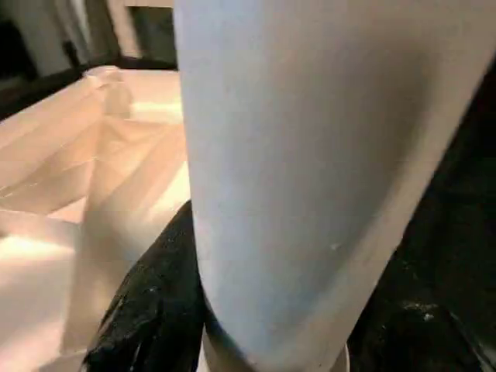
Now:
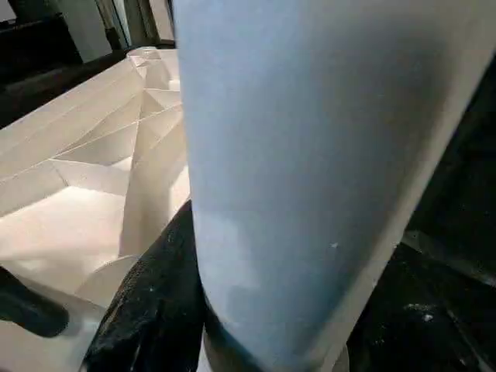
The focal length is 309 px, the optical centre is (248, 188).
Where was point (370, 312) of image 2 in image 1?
on the gripper
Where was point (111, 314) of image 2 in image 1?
on the gripper
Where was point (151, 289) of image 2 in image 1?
on the gripper
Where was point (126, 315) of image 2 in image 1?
on the gripper
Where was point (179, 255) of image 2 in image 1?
on the gripper
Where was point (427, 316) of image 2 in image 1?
on the gripper
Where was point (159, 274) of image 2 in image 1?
on the gripper
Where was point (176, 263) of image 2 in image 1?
on the gripper
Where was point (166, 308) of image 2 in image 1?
on the gripper
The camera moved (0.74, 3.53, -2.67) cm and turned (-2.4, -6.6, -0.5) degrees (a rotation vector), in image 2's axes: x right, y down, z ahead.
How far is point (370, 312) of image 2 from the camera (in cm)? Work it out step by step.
Match in image 1: it moves with the camera, so can't triangulate
Depth by eye ~ 7.0 cm
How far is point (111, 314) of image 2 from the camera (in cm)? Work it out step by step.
Match in image 1: it moves with the camera, so can't triangulate
Depth by eye ~ 6.3 cm
